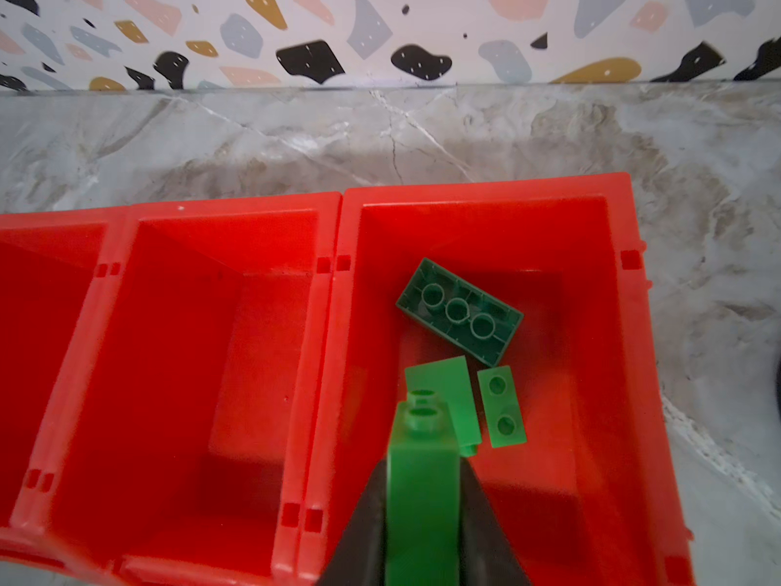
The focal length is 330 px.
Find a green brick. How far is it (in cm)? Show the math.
Location: (441, 300)
Edge pixels: (409, 282), (509, 342)
Size in the image = √((509 - 409)² + (342 - 282)²) = 117 px
Real size ≈ 6.1 cm
Distance from the camera = focal length · real size / size in the image = 330 · 6.1 / 117 = 17.2 cm
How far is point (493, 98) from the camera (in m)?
0.24
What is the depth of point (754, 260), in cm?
18.1
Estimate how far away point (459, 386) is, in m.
0.15
